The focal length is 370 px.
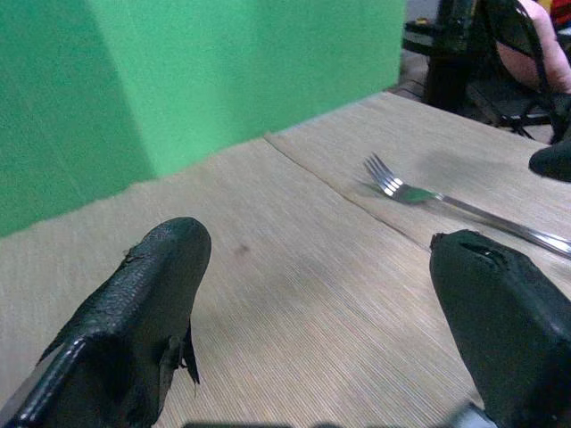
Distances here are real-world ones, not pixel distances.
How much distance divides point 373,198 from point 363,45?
0.807 feet

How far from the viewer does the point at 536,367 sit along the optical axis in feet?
0.202

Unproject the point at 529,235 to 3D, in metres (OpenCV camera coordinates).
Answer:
(0.180, 0.016, 0.270)

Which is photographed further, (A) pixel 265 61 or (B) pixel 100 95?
(A) pixel 265 61

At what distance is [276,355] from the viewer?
0.218m

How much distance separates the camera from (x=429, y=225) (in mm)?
292

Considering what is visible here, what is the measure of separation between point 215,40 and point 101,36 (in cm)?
10.3

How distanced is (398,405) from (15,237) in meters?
0.348

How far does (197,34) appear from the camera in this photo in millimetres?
341

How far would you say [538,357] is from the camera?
0.200ft

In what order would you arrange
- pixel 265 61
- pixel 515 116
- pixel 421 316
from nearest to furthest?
1. pixel 421 316
2. pixel 265 61
3. pixel 515 116

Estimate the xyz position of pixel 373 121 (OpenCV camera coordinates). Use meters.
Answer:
(0.103, -0.112, 0.441)

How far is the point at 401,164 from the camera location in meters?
0.362

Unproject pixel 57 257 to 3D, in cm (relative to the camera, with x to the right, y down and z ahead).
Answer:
(-19.8, 3.7, 30.8)

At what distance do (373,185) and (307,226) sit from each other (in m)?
0.082

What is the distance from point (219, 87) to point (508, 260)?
1.166ft

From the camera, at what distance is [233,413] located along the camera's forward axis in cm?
19.4

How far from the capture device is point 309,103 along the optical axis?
457mm

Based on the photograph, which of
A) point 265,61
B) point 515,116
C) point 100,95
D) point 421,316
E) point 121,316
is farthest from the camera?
point 515,116

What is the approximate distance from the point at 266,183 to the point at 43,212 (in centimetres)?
21.1

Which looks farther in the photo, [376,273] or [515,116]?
[515,116]

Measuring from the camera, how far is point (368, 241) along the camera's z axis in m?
0.285

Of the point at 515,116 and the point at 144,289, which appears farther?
the point at 515,116
